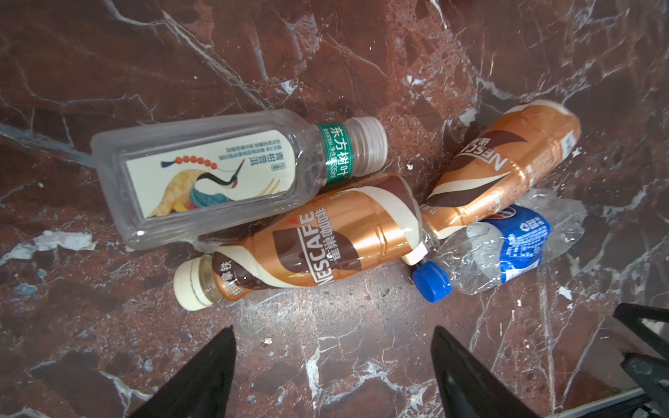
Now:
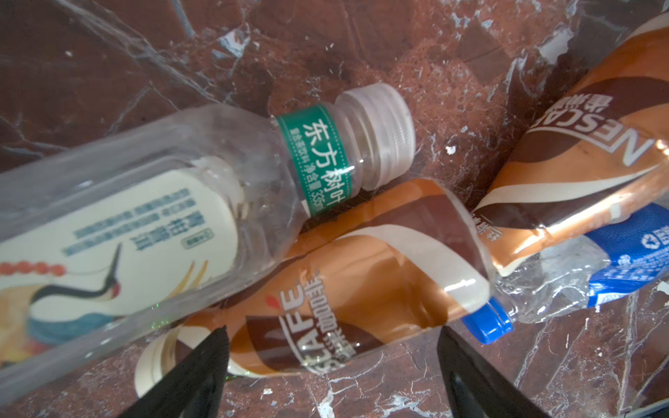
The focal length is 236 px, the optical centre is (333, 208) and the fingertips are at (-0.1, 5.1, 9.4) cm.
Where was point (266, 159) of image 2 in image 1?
[312, 138]
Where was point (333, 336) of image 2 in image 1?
[329, 240]
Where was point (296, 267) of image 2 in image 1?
[310, 205]
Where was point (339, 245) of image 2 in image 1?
[339, 195]
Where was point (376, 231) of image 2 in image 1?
[360, 188]
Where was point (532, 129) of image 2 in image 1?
[456, 156]
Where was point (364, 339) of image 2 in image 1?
[347, 246]
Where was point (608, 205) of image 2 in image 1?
[493, 195]
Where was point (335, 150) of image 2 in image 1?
[346, 142]
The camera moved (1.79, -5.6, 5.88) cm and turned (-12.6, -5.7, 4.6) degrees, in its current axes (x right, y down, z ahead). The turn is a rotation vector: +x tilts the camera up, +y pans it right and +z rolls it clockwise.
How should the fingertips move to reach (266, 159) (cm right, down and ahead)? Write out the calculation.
In image 1: (312, 138)
Lens distortion: small, but non-square pixels can throw off triangulation
Estimated depth ~ 7.6 cm
Right of the camera = (x - centre x) * depth / focal length = (266 - 333) * 7.6 / 236 = -2.2 cm
Down from the camera = (y - centre y) * depth / focal length = (159 - 208) * 7.6 / 236 = -1.6 cm
From the fingertips = (right, down, depth) - fingertips = (-2.2, -1.6, 7.6) - (-0.1, 5.1, 9.4) = (-2.1, -6.7, -1.8) cm
If I closed now, would that point be between the fingertips? no
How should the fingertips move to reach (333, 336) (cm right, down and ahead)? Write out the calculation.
In image 1: (329, 240)
Lens distortion: small
Corrected for the turn = (329, 240) rotated by (12.6, 5.7, -4.6) degrees = (353, 187)
Disparity in y = 187 - 336 = -149 px
Pixels from centre = 187 - 208 = -21 px
Depth = (focal length * move down - pixels from centre * move ahead) / disparity = (236 * (-5.6) - (-21) * 5.88) / (-149) = (-1321.6 - (-123.48)) / (-149) = -1198.12 / (-149) = 8.0 cm
Right of the camera ~ 0.0 cm
Down from the camera ~ 4.1 cm
From the fingertips = (right, down, depth) - fingertips = (0.0, 4.1, 8.0) - (-0.1, 5.1, 9.4) = (0.1, -1.0, -1.4) cm
If I closed now, would that point be between the fingertips? maybe
